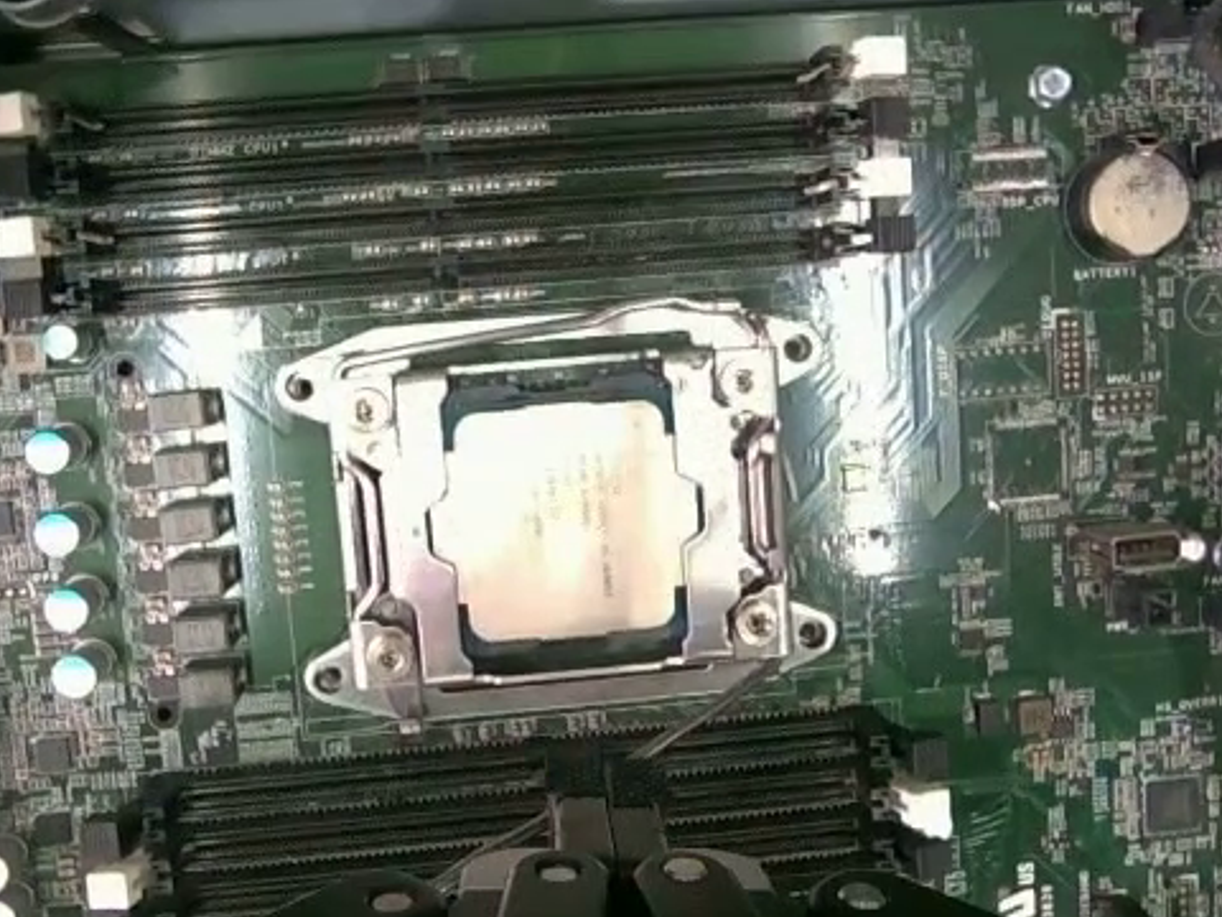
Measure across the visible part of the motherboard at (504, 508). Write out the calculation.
True span ≈ 15.2 cm
Edges: (500, 35), (507, 832)
Span in pixels = √((507 − 500)² + (832 − 35)²) = 797 px
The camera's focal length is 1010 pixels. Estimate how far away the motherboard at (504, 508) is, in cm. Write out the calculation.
Distance from the camera = focal length × true span ÷ span in pixels = 1010 × 15.2 ÷ 797 = 19.3 cm
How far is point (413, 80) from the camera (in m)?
0.19
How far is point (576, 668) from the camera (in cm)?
19.2
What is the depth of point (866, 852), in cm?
19.3
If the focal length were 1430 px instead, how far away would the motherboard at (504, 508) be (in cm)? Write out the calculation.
Distance from the camera = focal length × true span ÷ span in pixels = 1430 × 15.2 ÷ 797 = 27.3 cm
